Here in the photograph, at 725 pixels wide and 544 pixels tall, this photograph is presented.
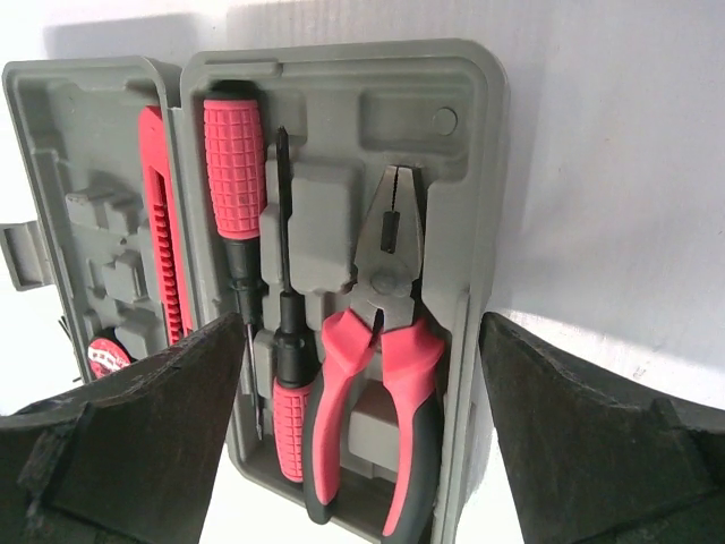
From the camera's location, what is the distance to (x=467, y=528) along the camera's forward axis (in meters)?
0.199

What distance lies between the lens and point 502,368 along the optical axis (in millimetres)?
124

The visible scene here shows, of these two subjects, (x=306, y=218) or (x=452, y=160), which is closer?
(x=452, y=160)

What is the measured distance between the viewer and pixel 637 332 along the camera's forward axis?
139mm

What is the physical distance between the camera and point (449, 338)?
155 mm

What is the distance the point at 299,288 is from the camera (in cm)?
17.7

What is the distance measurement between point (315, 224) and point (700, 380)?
13.4 cm

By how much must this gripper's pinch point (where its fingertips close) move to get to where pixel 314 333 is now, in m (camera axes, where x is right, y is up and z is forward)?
(-0.020, -0.010, 0.042)

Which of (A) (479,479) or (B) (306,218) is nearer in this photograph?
(B) (306,218)

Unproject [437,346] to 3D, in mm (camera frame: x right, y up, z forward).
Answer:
(25, -26, 152)

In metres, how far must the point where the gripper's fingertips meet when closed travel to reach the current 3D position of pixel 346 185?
0.047

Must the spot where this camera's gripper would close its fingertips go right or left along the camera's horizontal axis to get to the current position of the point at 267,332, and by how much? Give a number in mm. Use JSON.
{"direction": "left", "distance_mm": 43}

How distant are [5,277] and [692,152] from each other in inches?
17.41

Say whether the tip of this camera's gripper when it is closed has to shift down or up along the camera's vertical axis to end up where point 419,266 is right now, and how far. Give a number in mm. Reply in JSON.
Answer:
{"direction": "up", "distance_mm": 18}

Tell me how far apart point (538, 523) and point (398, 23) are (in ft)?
0.487

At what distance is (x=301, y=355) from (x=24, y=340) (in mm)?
318

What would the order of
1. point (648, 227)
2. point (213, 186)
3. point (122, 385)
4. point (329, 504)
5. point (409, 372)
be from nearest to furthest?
point (122, 385) < point (648, 227) < point (409, 372) < point (213, 186) < point (329, 504)

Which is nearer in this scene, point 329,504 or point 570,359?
point 570,359

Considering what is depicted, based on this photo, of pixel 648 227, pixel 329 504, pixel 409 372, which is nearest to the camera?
pixel 648 227

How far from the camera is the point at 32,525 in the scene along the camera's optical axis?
58 millimetres

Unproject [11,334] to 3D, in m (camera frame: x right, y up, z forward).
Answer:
(-0.307, -0.055, 0.379)

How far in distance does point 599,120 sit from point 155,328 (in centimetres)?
23.9

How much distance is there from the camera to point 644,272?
133 mm

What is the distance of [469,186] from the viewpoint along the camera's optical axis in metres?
0.129

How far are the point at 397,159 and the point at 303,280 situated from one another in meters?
0.060

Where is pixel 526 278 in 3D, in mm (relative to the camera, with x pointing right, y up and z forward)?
(55, -2, 151)

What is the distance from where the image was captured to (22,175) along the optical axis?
0.287 meters
